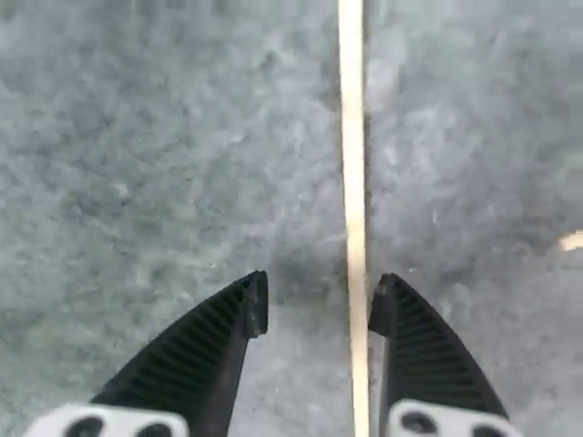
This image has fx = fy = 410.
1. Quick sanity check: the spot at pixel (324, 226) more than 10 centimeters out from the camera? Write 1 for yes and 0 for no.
1
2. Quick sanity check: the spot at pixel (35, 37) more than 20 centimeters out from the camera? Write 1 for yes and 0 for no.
0
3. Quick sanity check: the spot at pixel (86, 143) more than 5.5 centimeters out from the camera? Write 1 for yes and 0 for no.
1
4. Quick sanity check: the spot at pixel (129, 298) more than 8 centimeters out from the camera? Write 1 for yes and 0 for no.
1
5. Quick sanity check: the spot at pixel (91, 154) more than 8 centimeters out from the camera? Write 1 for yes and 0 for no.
1
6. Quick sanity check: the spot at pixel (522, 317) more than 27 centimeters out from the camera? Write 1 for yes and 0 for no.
0
